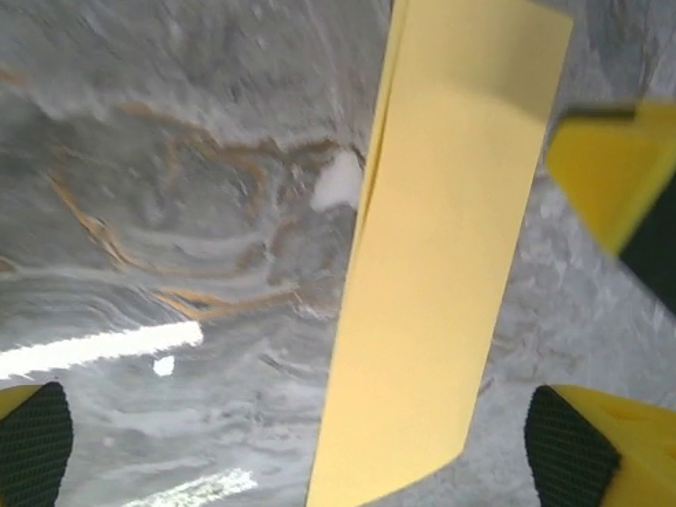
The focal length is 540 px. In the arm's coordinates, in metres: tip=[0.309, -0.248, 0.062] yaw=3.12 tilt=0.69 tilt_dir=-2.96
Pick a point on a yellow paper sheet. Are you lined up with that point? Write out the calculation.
Yellow paper sheet: pixel (476, 54)
Going straight down, the gripper lands at: (169, 308)
Error right in the picture ≈ 0.111 m
Error up in the picture ≈ 0.055 m
Picture right, in the arm's axes = (cos(yaw), sin(yaw)) = (cos(3.12), sin(3.12)) = (-1.000, 0.022)
Picture up, in the arm's axes = (-sin(yaw), cos(yaw)) = (-0.022, -1.000)
Move = error right * picture right + error up * picture up = 0.111 * (-1.000, 0.022) + 0.055 * (-0.022, -1.000) = (-0.112, -0.053) m
Target = tip + move = (0.309, -0.248) + (-0.112, -0.053) = (0.197, -0.301) m
Length of the move = sqrt((-0.112)^2 + (-0.053)^2) = 0.124 m
Lined up (within 0.02 m)? 0.124 >= 0.02, so no
